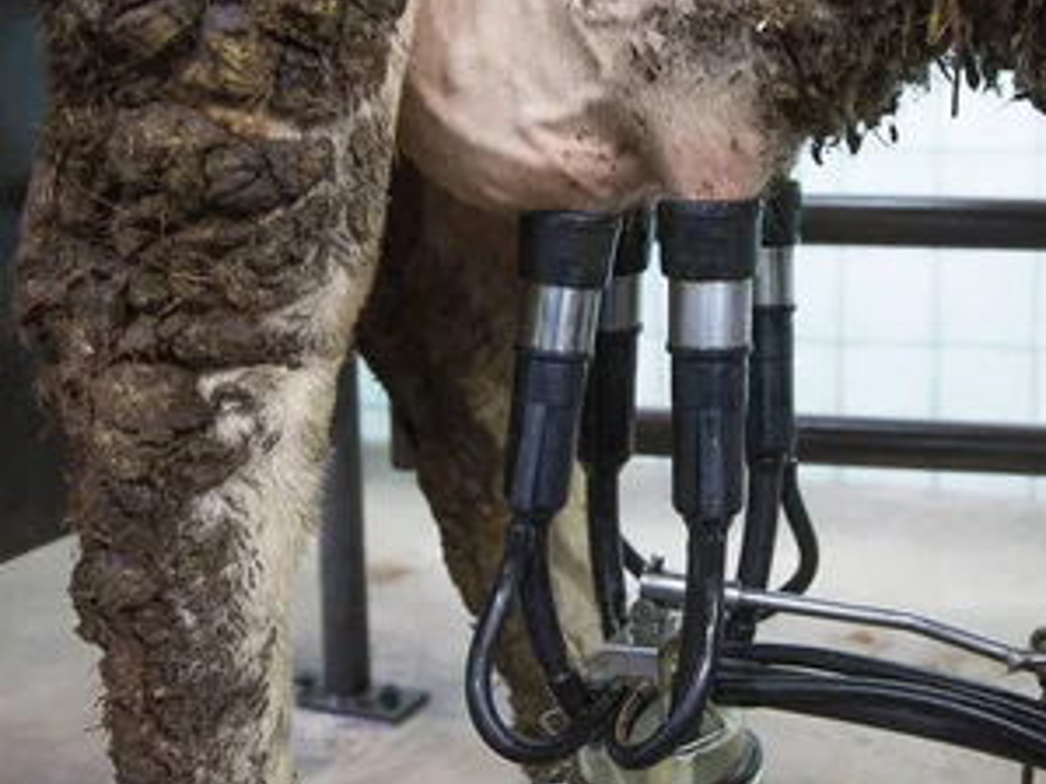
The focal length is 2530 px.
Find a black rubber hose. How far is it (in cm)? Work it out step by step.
Pixel: (690, 659)
Edge pixels: (645, 768), (722, 526)
Size in pixels = sqrt((722 - 645)^2 + (768 - 526)^2) = 254 px
True size: about 11.6 cm
Distance = focal length * true size / size in pixels = 2530 * 11.6 / 254 = 115.5 cm
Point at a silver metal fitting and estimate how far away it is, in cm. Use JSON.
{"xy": [687, 768], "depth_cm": 127.2}
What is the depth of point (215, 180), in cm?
110.1
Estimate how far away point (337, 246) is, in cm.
113.7
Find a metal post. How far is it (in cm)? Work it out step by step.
Pixel: (348, 582)
Edge pixels: (348, 358), (355, 715)
Size in pixels = sqrt((355 - 348)^2 + (715 - 358)^2) = 357 px
True size: about 25.1 cm
Distance = focal length * true size / size in pixels = 2530 * 25.1 / 357 = 177.9 cm
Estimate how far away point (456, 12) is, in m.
1.158
